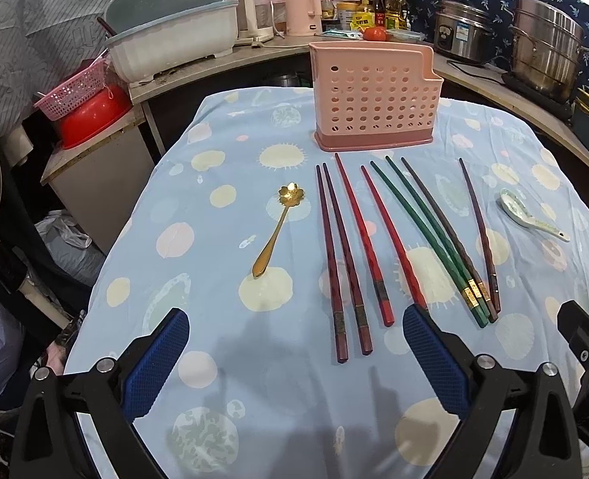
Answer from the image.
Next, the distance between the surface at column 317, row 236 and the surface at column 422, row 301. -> The vector from the surface at column 317, row 236 to the surface at column 422, row 301 has a length of 117 mm.
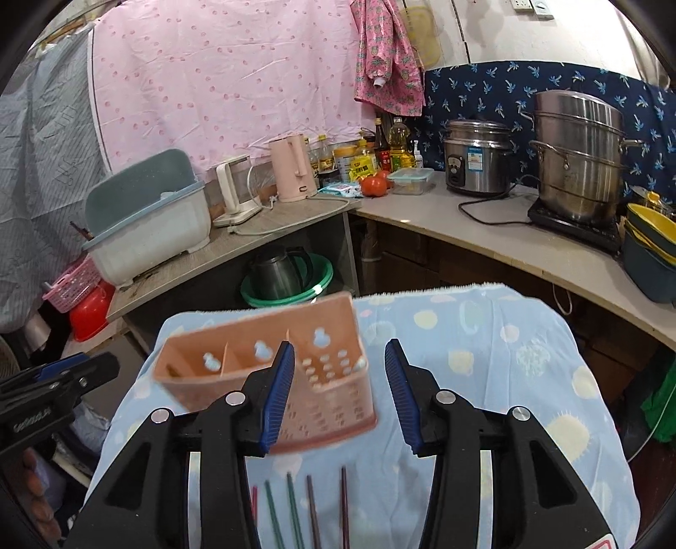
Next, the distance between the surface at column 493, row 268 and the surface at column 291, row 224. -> The vector from the surface at column 493, row 268 to the surface at column 291, row 224 has a length of 519 mm.
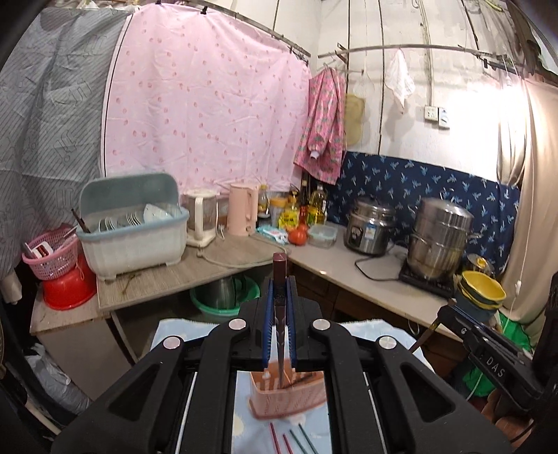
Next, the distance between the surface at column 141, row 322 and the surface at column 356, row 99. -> The vector from the surface at column 141, row 322 to the surface at column 356, row 99 has a length of 1836 mm.
